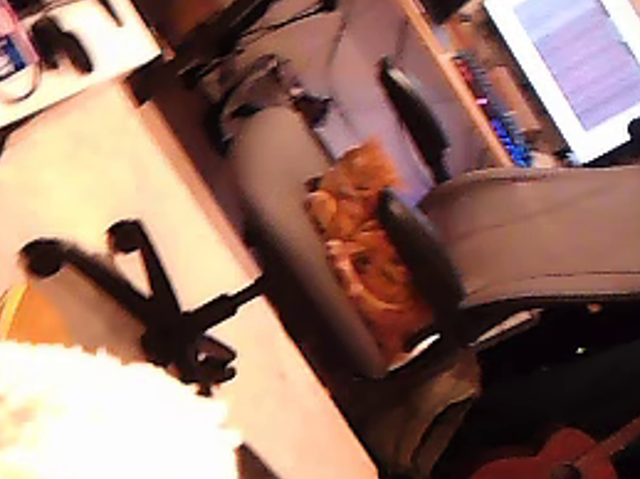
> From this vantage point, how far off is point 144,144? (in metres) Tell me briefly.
It's 3.18 m away.
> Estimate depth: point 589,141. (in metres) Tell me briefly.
3.65 m.
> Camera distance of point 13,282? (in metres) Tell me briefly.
Its depth is about 2.20 m.
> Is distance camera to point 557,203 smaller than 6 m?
Yes
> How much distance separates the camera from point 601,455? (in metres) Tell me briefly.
Somewhere near 3.87 m.
